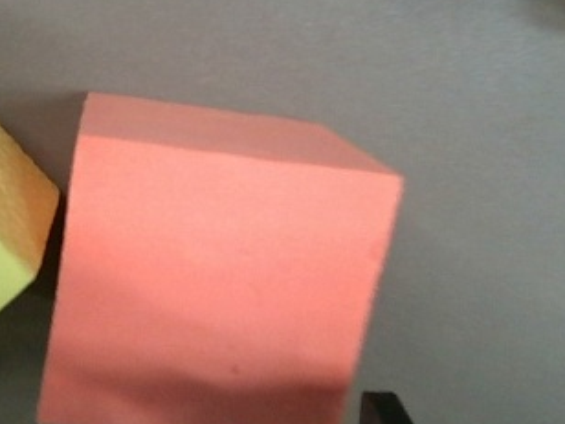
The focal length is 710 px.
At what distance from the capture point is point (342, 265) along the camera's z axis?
14.0cm

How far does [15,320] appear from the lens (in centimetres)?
18.8

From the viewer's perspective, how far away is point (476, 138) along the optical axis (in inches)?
8.00

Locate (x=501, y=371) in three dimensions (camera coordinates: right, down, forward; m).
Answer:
(0.065, 0.048, 0.228)

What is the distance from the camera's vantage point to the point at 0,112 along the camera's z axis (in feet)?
0.561

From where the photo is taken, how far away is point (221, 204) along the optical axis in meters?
0.130

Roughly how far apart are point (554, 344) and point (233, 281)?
13.3cm

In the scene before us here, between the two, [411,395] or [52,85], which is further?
[411,395]

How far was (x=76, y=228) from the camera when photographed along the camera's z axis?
0.125 meters

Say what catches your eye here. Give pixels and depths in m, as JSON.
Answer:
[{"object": "orange block", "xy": [219, 270], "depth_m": 0.134}]

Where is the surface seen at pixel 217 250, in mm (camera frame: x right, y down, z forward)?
(-12, 7, 133)

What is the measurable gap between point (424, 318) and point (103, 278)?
0.116m

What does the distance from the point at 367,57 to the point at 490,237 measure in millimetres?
65

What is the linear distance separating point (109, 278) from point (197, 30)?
0.076 m

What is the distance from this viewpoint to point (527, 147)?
0.208 m

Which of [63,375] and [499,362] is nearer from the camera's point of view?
[63,375]

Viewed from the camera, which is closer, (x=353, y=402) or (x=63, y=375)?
(x=63, y=375)

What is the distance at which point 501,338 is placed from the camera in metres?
0.224
